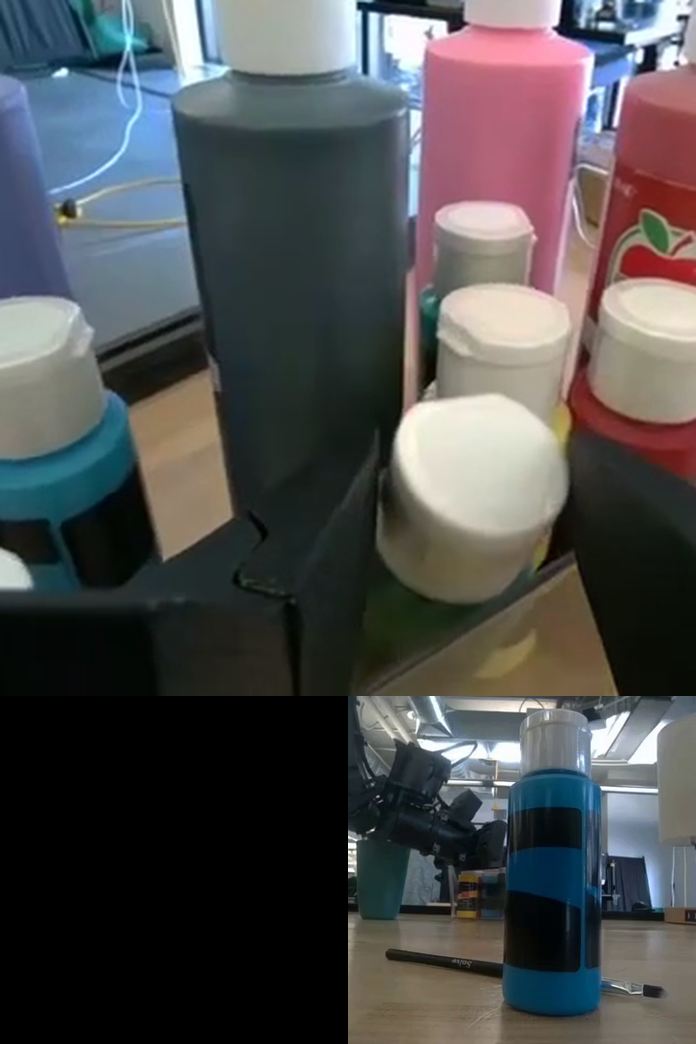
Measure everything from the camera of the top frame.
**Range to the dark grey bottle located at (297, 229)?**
Around 13.3 centimeters.

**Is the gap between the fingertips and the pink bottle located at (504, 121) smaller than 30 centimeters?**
Yes.

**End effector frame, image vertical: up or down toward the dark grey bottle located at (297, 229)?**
Up.

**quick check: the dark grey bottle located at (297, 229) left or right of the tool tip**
Left.

